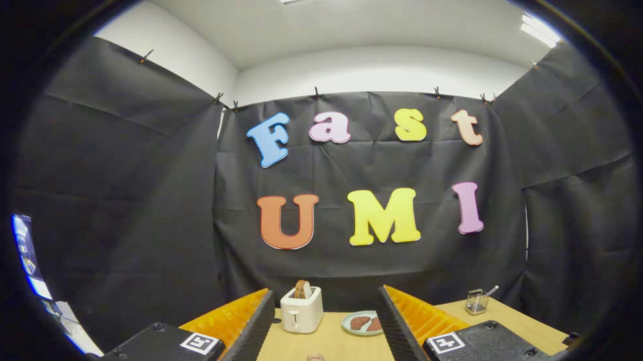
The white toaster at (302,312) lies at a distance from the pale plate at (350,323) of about 21.5 centimetres.
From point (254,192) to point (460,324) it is 110.4 centimetres.
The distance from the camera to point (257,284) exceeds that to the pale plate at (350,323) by 27.2 centimetres.
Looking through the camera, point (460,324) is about 6.9 centimetres away.
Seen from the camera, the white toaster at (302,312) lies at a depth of 57.3 centimetres.
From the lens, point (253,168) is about 115.2 centimetres away.
